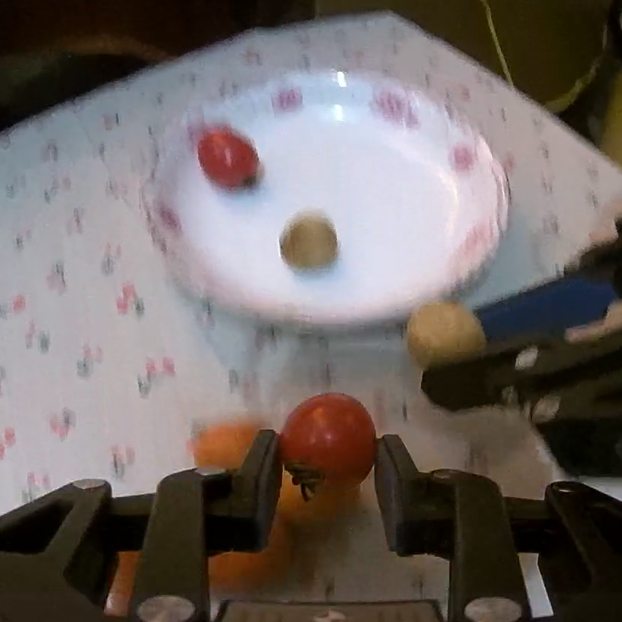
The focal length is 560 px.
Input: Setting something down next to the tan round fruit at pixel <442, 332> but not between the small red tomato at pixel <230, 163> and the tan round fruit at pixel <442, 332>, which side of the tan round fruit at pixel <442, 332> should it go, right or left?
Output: right
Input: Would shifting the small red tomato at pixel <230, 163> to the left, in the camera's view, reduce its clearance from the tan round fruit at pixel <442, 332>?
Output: no
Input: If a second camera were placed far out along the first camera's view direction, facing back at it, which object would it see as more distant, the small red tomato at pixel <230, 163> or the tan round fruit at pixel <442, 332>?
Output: the tan round fruit
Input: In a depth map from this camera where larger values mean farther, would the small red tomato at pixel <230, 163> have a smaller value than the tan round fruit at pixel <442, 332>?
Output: no
